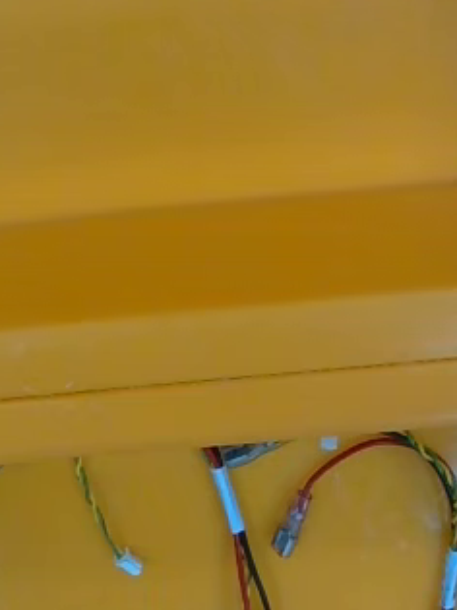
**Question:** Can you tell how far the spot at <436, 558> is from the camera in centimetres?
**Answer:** 25.5

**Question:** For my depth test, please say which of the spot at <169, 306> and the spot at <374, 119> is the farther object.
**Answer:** spot at <374, 119>

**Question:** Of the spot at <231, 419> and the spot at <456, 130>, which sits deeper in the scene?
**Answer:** spot at <456, 130>

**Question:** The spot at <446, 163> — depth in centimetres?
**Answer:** 20.6

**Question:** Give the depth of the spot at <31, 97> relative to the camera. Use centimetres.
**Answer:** 19.1

